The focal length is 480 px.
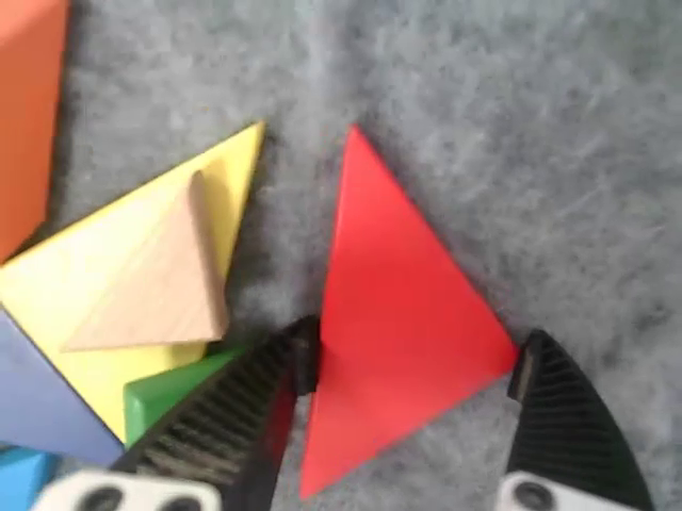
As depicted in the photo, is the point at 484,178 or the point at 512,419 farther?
the point at 512,419

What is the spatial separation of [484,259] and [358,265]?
2.9 cm

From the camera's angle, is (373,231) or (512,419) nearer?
(373,231)

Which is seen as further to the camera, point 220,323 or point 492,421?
point 492,421

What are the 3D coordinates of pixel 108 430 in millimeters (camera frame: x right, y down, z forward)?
(-57, 45, 122)

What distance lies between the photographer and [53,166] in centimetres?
10.6

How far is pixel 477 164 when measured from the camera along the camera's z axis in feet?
0.340

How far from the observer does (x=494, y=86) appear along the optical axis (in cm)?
9.8

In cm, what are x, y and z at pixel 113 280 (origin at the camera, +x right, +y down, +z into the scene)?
(-4.8, 0.7, 10.6)

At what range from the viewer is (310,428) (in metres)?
0.122

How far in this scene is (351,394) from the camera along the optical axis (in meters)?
0.118

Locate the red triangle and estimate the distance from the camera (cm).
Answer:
(406, 308), 11.1 cm

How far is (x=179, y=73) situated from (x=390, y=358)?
7.7 centimetres

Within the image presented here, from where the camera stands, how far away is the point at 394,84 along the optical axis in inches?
3.86

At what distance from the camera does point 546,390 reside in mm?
98

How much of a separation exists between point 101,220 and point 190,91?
3.3cm

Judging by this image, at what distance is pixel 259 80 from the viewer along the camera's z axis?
0.320ft

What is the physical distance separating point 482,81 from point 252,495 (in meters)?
0.089
